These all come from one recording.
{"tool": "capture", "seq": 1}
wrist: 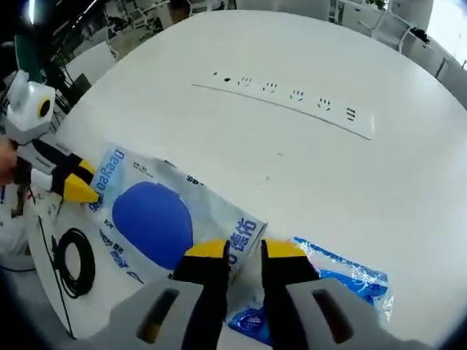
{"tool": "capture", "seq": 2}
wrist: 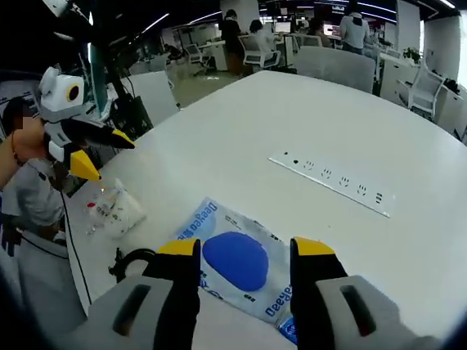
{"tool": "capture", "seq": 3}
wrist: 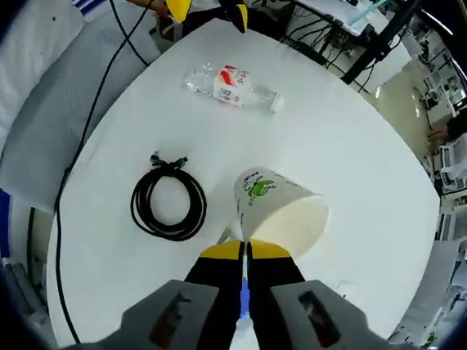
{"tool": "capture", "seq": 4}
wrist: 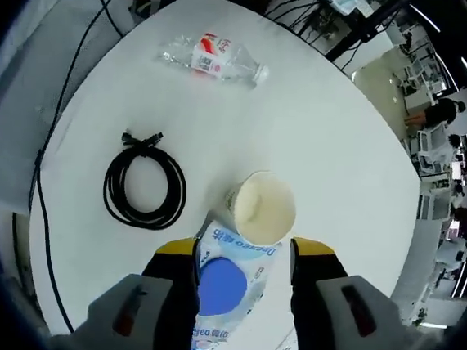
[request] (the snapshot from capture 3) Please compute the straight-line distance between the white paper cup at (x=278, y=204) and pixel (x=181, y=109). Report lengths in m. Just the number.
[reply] 0.242
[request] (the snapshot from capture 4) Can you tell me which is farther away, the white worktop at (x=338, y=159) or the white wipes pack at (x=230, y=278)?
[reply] white worktop
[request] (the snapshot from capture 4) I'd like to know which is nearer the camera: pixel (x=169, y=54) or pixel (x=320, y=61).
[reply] pixel (x=169, y=54)
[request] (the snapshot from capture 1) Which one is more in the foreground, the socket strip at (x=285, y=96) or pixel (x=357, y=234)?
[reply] pixel (x=357, y=234)
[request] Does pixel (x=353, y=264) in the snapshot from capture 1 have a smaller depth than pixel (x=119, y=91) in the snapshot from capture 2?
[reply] Yep
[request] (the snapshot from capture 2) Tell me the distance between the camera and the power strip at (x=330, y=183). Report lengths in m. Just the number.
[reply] 0.300
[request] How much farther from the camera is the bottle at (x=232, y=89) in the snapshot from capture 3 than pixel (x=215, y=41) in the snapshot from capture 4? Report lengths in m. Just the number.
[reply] 0.049
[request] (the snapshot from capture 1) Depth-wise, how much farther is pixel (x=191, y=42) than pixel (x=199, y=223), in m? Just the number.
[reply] 0.207
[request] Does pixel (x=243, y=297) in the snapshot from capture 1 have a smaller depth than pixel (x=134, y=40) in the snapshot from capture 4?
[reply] Yep
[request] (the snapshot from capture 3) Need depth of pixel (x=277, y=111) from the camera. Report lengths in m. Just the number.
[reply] 0.292
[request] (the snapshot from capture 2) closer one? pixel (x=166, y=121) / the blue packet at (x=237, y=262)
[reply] blue packet at (x=237, y=262)
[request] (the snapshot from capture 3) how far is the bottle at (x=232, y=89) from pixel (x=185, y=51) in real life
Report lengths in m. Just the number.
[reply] 0.189
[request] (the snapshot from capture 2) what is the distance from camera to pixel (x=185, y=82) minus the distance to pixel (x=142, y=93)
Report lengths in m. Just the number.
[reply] 2.024
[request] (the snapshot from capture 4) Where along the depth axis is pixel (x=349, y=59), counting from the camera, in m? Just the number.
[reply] 1.238
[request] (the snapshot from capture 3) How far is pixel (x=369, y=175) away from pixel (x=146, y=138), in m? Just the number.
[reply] 0.447
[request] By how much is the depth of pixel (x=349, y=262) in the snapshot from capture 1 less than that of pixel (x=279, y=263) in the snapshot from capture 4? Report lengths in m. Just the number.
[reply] 0.122
